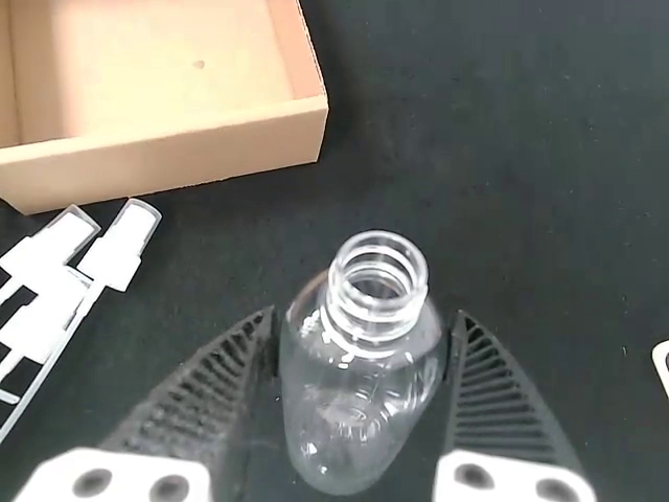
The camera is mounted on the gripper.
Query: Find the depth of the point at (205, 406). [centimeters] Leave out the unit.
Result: 9.6
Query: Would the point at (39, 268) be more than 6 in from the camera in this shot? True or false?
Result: true
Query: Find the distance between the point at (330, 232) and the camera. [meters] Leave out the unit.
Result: 0.247
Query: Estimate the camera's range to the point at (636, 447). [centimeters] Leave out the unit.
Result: 23.3
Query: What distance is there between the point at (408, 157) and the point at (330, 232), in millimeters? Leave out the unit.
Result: 62
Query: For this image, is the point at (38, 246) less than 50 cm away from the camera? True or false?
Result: true
